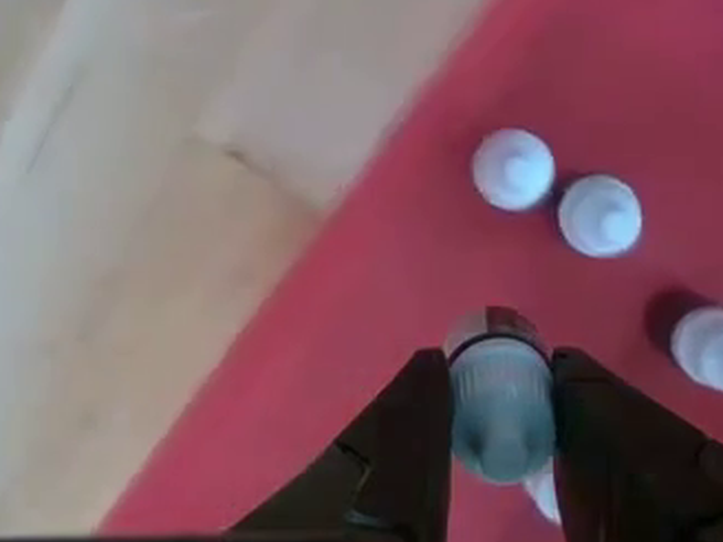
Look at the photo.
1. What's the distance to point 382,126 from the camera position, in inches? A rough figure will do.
8
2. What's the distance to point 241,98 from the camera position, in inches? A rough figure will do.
8
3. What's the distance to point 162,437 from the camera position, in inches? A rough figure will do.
8
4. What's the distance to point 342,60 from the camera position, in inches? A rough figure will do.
8
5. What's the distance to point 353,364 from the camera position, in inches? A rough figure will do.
8
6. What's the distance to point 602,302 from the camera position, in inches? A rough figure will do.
8
